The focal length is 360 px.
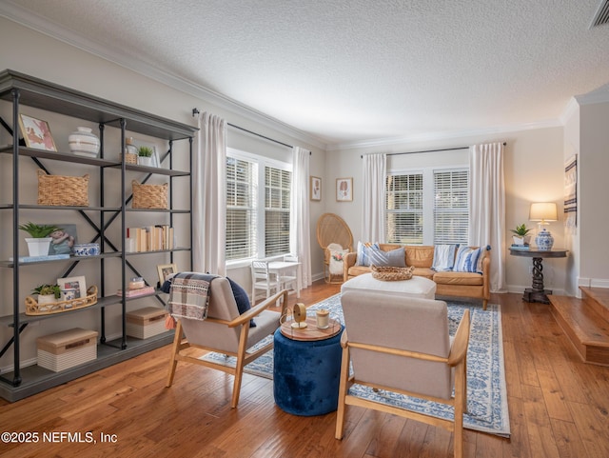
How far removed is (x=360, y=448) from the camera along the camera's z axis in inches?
73.2

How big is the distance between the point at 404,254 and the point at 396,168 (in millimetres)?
1901

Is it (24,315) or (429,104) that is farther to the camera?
(429,104)

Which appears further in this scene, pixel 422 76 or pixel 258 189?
pixel 258 189

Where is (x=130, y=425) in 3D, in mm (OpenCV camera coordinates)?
(-1011, 1142, 2086)

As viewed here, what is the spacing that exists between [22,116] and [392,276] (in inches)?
153

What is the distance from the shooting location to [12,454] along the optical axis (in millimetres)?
1831

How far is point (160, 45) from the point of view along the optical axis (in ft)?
10.4

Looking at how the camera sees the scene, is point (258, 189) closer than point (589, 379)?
No

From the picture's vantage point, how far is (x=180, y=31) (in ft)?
9.62

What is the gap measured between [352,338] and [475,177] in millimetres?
4976

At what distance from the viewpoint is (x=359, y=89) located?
166 inches

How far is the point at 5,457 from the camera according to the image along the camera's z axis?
1.81m

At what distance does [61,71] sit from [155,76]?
906mm

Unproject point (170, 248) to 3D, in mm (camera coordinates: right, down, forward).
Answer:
(-1345, 191, 3604)

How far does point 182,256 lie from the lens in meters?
4.07

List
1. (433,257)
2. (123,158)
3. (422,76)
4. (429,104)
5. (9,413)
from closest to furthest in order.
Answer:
(9,413)
(123,158)
(422,76)
(429,104)
(433,257)

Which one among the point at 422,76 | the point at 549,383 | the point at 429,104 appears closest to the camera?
the point at 549,383

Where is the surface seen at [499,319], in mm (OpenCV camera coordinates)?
(2324, 1080, 4277)

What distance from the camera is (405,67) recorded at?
358cm

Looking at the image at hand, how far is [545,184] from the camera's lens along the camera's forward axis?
5645mm

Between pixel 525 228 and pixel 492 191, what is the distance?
0.75m

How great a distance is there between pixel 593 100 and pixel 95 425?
6018mm
